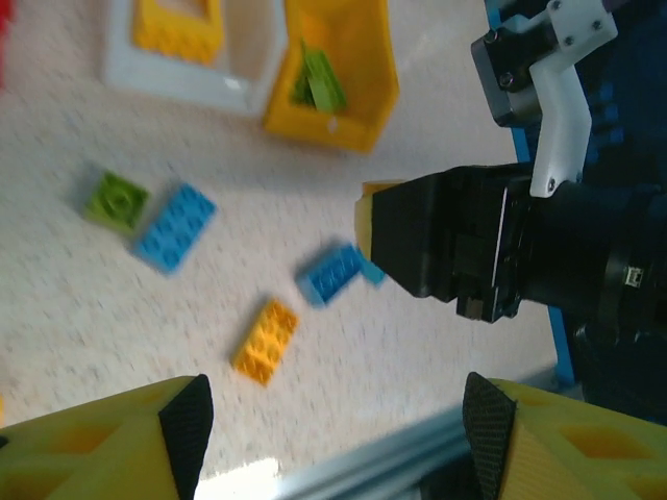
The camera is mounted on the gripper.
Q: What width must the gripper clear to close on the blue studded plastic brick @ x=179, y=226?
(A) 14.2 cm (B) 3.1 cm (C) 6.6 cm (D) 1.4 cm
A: B
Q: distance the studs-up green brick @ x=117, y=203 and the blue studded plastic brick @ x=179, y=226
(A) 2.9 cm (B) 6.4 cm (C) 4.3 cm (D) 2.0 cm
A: C
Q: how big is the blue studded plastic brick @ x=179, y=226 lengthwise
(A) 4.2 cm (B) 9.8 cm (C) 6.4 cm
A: C
